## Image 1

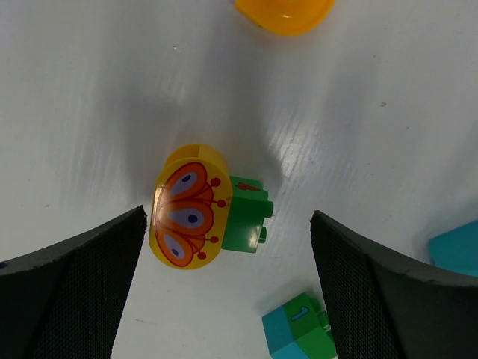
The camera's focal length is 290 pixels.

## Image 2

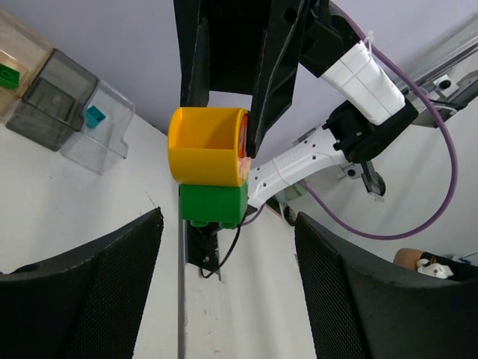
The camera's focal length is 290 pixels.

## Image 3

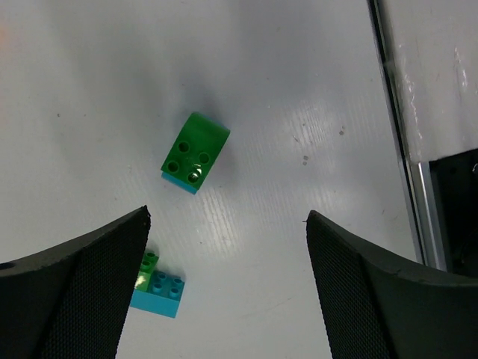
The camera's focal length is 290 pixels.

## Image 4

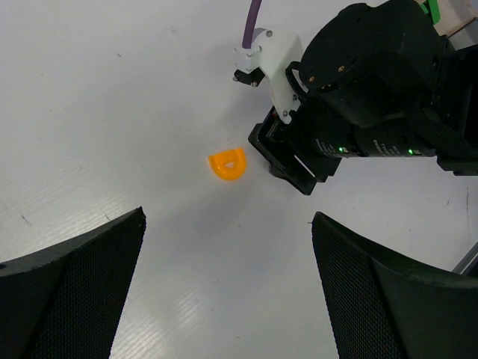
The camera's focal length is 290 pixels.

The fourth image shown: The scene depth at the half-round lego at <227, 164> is 391 millimetres.
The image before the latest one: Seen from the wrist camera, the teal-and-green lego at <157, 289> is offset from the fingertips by 67 millimetres left.
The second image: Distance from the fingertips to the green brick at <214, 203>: 9 millimetres.
